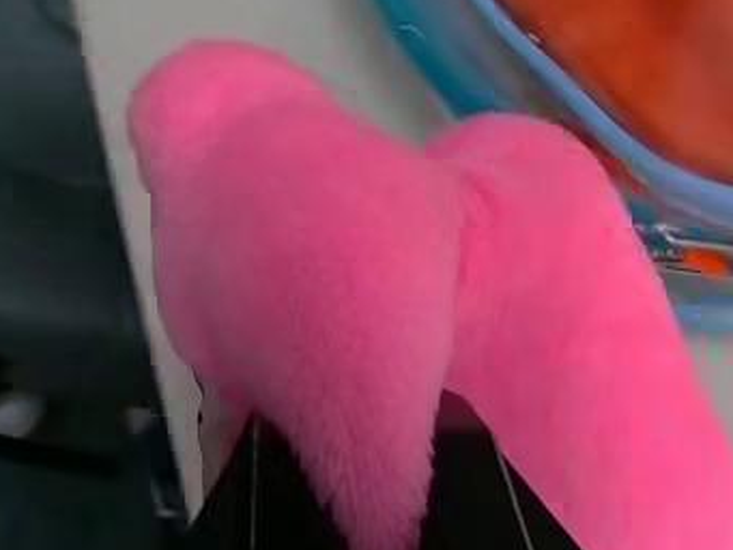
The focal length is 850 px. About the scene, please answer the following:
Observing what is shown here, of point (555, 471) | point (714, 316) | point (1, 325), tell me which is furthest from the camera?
point (1, 325)

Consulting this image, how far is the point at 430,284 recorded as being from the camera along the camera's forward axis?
0.074 metres

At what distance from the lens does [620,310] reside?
0.365 feet

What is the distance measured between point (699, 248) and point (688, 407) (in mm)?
95

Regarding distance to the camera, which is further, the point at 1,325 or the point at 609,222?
the point at 1,325

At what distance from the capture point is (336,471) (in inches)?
2.59

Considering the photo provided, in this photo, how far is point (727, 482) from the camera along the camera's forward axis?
10.6 cm

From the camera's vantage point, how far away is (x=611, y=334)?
0.357ft

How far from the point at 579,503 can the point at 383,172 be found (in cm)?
4.4

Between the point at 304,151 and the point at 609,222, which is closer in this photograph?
the point at 304,151

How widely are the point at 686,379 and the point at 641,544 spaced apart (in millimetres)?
25

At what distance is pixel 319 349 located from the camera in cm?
6.9

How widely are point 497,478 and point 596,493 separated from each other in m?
0.034

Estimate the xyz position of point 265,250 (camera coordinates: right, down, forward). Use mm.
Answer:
(-9, -2, 77)

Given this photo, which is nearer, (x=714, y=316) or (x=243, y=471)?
(x=243, y=471)

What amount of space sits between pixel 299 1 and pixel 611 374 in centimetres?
19.4

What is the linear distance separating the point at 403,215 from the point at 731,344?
0.140 metres

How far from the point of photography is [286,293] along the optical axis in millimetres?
73

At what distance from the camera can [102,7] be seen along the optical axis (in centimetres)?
28.9

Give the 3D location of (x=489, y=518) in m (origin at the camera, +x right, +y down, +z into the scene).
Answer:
(0.009, 0.019, 0.065)

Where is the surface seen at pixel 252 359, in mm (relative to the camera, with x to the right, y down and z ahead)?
(-10, 8, 74)

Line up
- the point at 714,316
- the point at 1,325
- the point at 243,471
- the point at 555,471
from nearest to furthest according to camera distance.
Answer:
the point at 243,471 → the point at 555,471 → the point at 714,316 → the point at 1,325

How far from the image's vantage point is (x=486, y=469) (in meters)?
0.069
